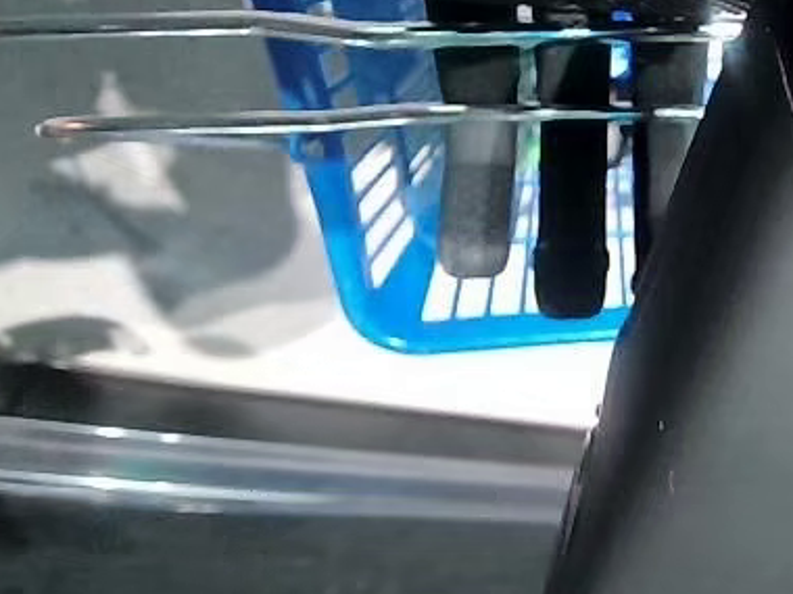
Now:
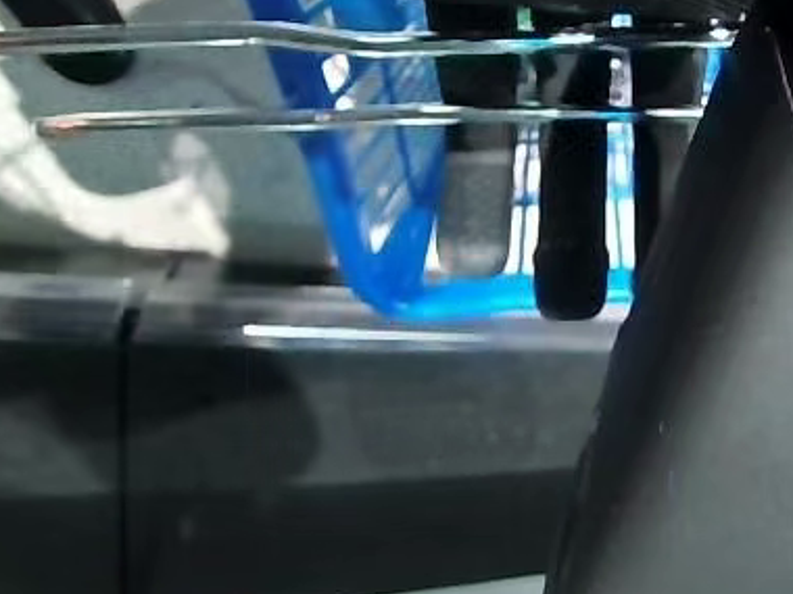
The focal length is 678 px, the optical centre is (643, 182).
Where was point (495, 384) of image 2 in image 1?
[336, 543]
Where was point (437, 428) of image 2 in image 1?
[268, 582]
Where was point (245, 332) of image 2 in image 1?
[73, 482]
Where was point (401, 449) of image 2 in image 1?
out of view
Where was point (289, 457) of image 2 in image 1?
out of view
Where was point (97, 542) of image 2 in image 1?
out of view
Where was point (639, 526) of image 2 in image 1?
on the gripper
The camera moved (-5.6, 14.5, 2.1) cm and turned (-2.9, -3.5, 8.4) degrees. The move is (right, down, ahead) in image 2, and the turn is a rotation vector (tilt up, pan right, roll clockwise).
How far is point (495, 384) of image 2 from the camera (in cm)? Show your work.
Match in image 1: (336, 543)
Lens distortion: small
Corrected for the turn = (336, 543) rotated by (2.9, 3.5, -8.4) degrees = (442, 528)
Parallax in y = 528 - 384 = 144 px
Pixels from centre = 528 - 182 = 346 px
Depth = (focal length * move down - pixels from centre * move ahead) / parallax = (678 * 14.5 - 346 * 2.1) / 144 = (9831 - 726.6) / 144 = 9104.4 / 144 = 63.2 cm
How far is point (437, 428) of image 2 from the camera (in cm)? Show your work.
Match in image 1: (268, 582)
Lens distortion: small
Corrected for the turn = (268, 582) rotated by (2.9, 3.5, -8.4) degrees = (386, 571)
Parallax in y = 571 - 428 = 143 px
Pixels from centre = 571 - 182 = 389 px
Depth = (focal length * move down - pixels from centre * move ahead) / parallax = (678 * 14.5 - 389 * 2.1) / 143 = (9831 - 816.9) / 143 = 9014.1 / 143 = 63.0 cm
